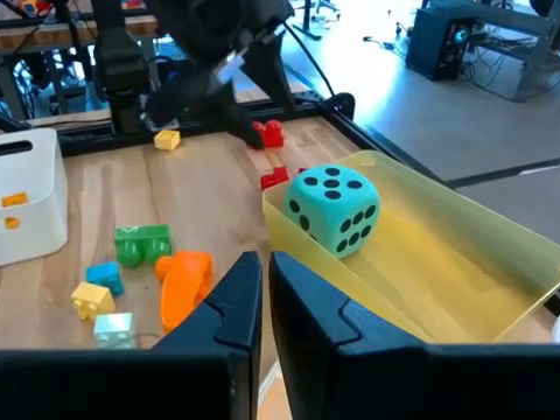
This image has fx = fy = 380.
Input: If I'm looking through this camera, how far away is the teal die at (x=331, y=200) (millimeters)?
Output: 388 mm
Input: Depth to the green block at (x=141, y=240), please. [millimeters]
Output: 429 mm
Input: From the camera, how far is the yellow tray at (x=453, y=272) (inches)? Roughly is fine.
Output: 16 in
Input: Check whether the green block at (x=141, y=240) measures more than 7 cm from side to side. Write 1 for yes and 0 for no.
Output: 0
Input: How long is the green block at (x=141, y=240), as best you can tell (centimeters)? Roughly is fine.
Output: 6 cm
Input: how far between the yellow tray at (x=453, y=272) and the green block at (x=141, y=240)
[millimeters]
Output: 347 mm
